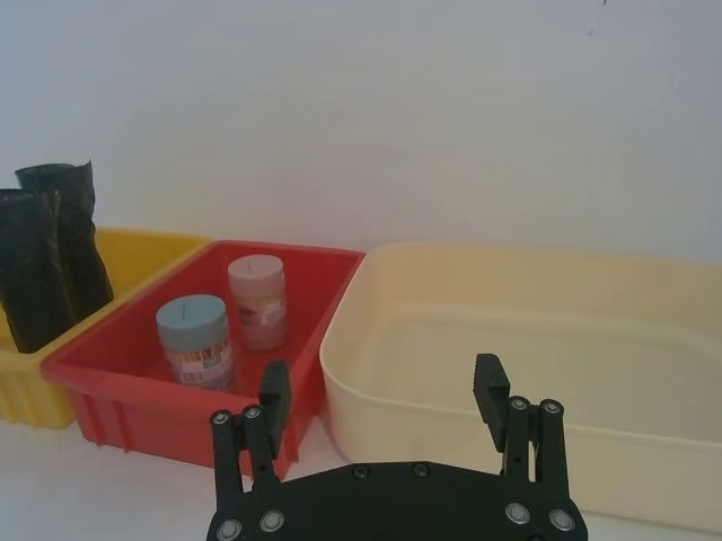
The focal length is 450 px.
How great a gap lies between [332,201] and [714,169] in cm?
36.2

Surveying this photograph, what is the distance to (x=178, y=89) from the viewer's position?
48.8cm

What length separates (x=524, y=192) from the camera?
0.44 meters

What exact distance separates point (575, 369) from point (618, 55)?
0.868ft

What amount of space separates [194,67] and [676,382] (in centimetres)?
54.0

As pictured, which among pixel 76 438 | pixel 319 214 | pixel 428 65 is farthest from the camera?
pixel 319 214

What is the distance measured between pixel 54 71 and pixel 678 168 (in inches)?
26.28

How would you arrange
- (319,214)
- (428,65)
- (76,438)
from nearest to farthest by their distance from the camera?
1. (76,438)
2. (428,65)
3. (319,214)

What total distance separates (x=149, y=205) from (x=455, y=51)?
0.41 m

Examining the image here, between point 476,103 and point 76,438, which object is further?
point 476,103

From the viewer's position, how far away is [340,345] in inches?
13.58

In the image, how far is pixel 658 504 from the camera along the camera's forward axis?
0.24 metres

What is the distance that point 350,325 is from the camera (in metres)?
0.37

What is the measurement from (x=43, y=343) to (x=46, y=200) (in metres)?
0.11

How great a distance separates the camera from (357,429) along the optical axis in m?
0.27

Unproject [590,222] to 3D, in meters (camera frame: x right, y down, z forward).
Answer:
(0.231, -0.048, 0.437)

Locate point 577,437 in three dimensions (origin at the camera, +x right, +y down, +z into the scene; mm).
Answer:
(114, 87, 229)

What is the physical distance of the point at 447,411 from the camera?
0.24 meters

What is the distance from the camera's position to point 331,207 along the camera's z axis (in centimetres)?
51.1

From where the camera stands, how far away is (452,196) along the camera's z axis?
46.5 centimetres

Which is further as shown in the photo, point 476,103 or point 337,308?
point 476,103

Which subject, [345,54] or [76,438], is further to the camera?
[345,54]

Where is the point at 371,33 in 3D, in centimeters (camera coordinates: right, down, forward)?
(1.3, -22.0, 40.8)
